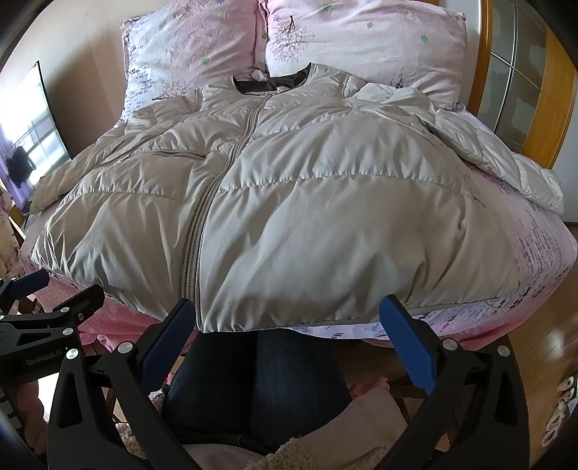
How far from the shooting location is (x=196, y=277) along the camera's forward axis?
0.426 ft

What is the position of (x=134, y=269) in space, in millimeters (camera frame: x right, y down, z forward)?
(-105, 24, 124)

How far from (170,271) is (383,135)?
0.618 feet

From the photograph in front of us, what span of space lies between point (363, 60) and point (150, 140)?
47.2 centimetres

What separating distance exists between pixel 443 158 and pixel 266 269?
170 millimetres

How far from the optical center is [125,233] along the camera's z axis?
0.433 ft

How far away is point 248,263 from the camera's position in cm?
12.0

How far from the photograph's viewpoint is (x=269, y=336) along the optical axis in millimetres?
350

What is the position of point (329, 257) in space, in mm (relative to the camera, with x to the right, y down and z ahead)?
(21, 11, 109)

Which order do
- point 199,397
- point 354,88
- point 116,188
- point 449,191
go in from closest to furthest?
point 449,191
point 116,188
point 199,397
point 354,88

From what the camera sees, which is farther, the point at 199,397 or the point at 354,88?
the point at 354,88

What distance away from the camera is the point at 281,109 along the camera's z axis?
0.28 metres

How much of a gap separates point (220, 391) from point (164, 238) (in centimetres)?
27.2

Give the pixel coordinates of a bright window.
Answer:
(25, 119)

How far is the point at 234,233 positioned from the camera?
13.1 cm

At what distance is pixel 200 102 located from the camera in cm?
40.7

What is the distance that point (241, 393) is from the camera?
275 mm

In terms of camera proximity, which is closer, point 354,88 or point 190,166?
point 190,166
